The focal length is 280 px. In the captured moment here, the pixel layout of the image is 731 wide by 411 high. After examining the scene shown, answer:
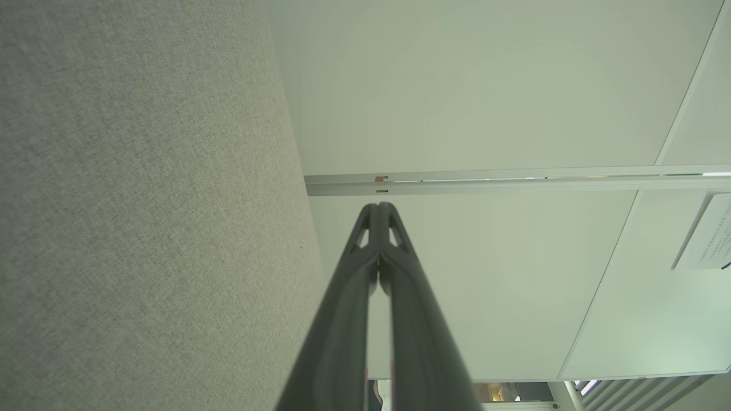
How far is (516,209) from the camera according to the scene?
771 mm

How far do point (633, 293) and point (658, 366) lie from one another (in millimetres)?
535

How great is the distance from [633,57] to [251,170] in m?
0.798

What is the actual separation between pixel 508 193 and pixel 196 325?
75.9 centimetres

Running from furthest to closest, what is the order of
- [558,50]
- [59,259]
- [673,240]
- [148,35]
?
[673,240] > [558,50] > [148,35] > [59,259]

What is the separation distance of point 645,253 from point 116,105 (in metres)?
1.190

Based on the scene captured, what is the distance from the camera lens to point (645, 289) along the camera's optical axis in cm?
86.2

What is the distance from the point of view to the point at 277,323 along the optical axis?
338 mm

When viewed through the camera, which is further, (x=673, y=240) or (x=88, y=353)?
(x=673, y=240)

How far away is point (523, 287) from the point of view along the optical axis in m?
0.899

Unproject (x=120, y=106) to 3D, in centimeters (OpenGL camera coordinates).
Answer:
(-13.8, 5.1, -15.2)

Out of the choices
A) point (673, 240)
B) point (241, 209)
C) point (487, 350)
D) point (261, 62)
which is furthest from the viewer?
point (487, 350)

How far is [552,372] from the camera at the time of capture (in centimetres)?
111.8

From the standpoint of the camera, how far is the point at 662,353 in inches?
40.04

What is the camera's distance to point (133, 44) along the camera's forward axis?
159mm

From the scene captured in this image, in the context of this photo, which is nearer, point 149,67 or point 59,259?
point 59,259

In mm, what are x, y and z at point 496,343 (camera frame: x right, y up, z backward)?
(506, -570, -1051)

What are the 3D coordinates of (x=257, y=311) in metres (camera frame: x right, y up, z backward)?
(-0.114, -0.123, -0.292)

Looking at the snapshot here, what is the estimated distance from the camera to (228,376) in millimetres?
244

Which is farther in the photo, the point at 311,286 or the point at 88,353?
the point at 311,286

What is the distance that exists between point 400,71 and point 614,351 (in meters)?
1.327

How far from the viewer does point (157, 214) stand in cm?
17.6

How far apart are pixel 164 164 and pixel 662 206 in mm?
1093
